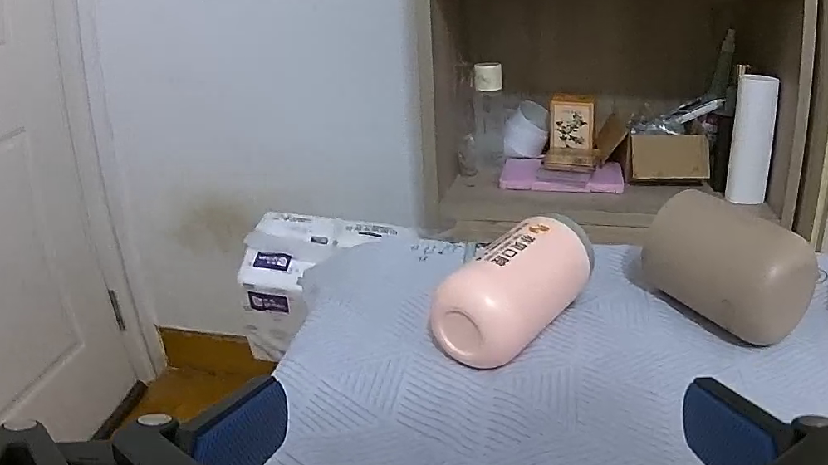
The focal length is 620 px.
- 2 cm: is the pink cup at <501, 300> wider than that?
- Yes
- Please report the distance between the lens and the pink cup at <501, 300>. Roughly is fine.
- 34 cm
